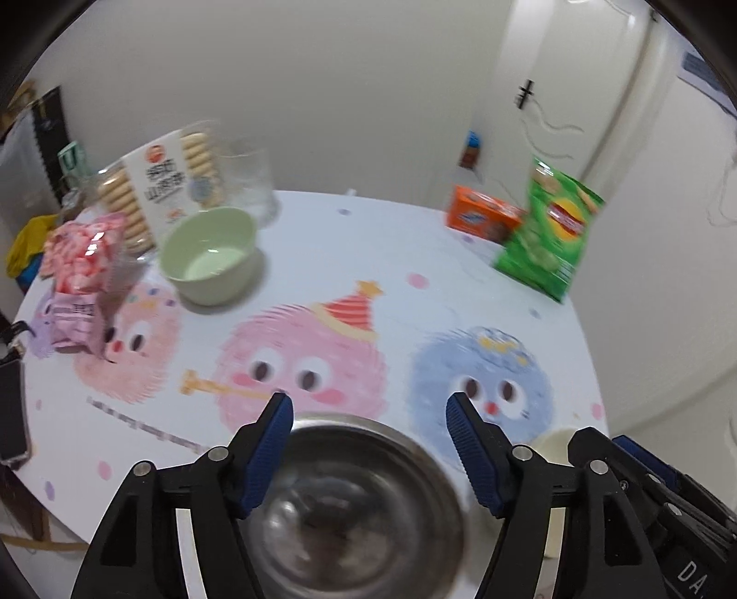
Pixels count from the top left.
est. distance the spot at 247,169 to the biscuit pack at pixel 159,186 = 13 centimeters
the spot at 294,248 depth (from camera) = 34 centimeters
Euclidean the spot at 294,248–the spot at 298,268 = 4 centimeters
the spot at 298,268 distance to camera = 32 centimeters
